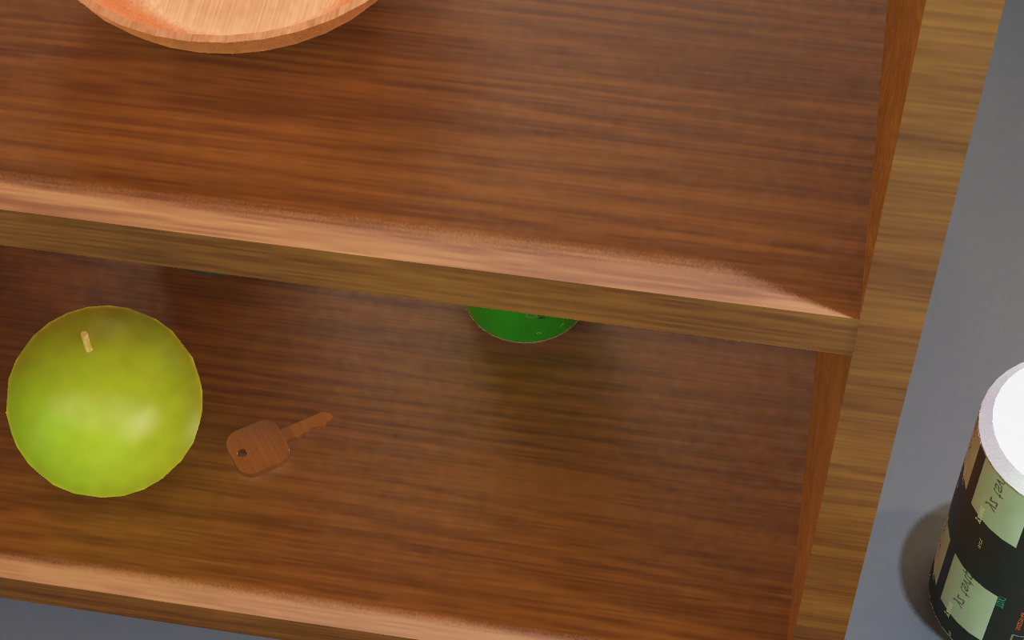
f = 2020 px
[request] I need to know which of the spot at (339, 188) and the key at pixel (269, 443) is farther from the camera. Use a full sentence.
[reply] Of the two, the spot at (339, 188) and the key at pixel (269, 443), the farther is the key at pixel (269, 443).
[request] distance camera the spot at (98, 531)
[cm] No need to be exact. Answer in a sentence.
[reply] The distance between the camera and the spot at (98, 531) comes out to 79 centimetres.
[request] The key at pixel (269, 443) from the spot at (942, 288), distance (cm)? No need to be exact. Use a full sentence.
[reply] The direct distance between the key at pixel (269, 443) and the spot at (942, 288) works out to 30 centimetres.
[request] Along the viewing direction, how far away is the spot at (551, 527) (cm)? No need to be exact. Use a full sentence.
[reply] The camera sees the spot at (551, 527) at a depth of 79 centimetres.
